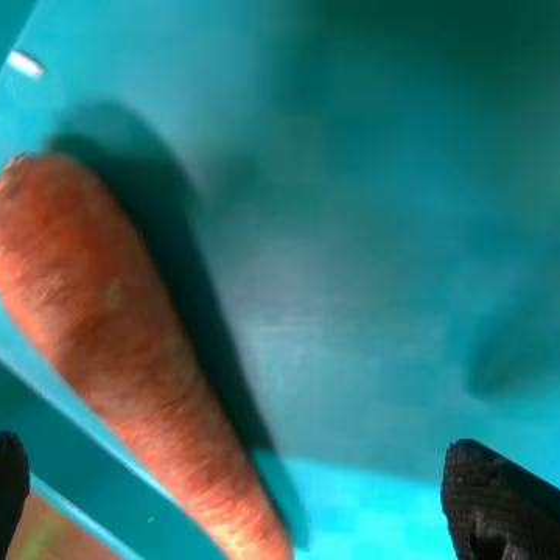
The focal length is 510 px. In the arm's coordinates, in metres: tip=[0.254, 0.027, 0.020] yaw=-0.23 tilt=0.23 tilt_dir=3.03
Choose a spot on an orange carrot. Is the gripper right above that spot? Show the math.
Orange carrot: at (70, 271)
Spot straight below the gripper: (259, 372)
Gap right in the picture ≈ -0.029 m
Gap up in the picture ≈ 0.035 m
Picture right, in the arm's axes = (cos(yaw), sin(yaw)) = (cos(-0.23), sin(-0.23)) = (0.974, -0.228)
Picture up, in the arm's axes = (-sin(yaw), cos(yaw)) = (0.228, 0.974)
Move = gap right × picture right + gap up × picture up = -0.029 × (0.974, -0.228) + 0.035 × (0.228, 0.974) = (-0.020, 0.041) m
Target = tip + move = (0.254, 0.027) + (-0.020, 0.041) = (0.234, 0.068) m
Distance to move = √((-0.020)² + 0.041²) = 0.046 m
Lined up (within 0.02 m)? 0.046 ≥ 0.02, so no
